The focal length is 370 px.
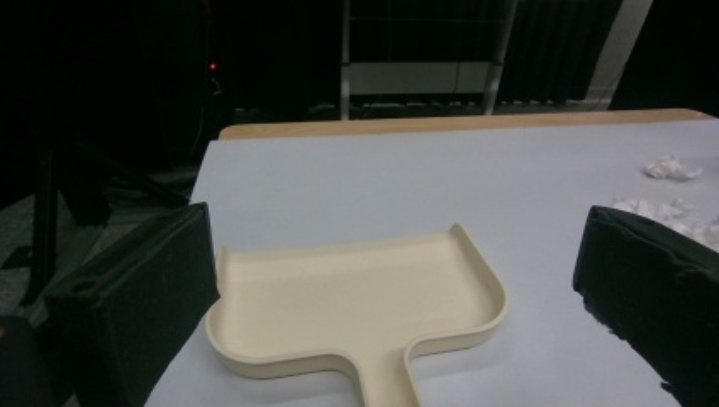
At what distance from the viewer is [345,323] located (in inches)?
8.73

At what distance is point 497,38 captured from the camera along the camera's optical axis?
1.79 meters

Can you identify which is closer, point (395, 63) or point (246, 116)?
point (395, 63)

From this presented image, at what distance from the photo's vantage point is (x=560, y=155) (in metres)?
0.43

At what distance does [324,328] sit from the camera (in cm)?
21.8

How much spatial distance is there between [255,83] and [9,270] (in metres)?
1.22

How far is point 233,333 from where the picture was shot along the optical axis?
0.21 m

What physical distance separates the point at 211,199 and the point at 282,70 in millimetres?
1493

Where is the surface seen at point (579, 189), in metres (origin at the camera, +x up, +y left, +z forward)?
(0.015, -0.217, 0.362)

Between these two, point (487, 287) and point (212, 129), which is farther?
point (212, 129)

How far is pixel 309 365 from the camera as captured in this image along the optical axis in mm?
190

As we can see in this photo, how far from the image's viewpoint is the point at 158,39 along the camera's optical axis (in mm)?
1153

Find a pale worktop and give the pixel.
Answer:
(407, 182)

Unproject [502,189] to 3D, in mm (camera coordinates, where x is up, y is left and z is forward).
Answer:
(15, -139, 358)

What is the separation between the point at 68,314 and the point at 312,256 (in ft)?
0.71

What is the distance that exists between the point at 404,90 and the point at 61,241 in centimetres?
154.3

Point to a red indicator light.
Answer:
(212, 66)

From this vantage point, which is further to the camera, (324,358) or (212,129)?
(212,129)

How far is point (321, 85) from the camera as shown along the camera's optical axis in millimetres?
1836
